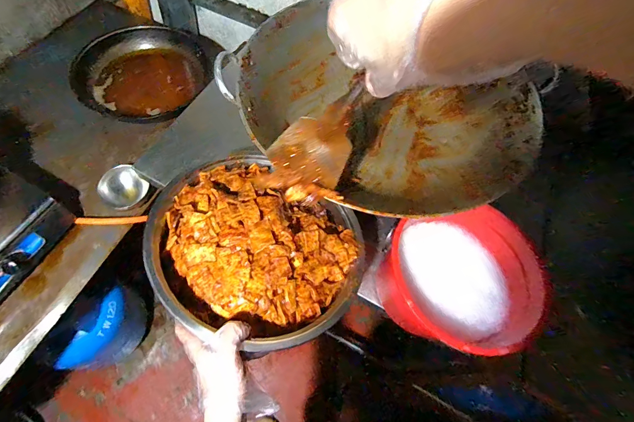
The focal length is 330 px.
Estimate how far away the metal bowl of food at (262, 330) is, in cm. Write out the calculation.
Edge pixels: (143, 254), (366, 254)
Physical span ≈ 32.5 cm
Span in pixels = 366 − 143 = 223 px
Distance from the camera = focal length × physical span ÷ span in pixels = 330 × 32.5 ÷ 223 = 48.1 cm
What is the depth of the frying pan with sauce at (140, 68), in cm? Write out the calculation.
Edge pixels: (68, 74), (209, 74)
Physical span ≈ 40.6 cm
Span in pixels = 209 − 68 = 141 px
Distance from the camera = focal length × physical span ÷ span in pixels = 330 × 40.6 ÷ 141 = 95.0 cm
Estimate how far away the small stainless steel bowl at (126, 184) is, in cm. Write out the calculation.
Edge pixels: (105, 203), (138, 172)
Physical span ≈ 10.7 cm
Span in pixels = √((138 − 105)² + (203 − 172)²) = 45 px
Distance from the camera = focal length × physical span ÷ span in pixels = 330 × 10.7 ÷ 45 = 78.5 cm
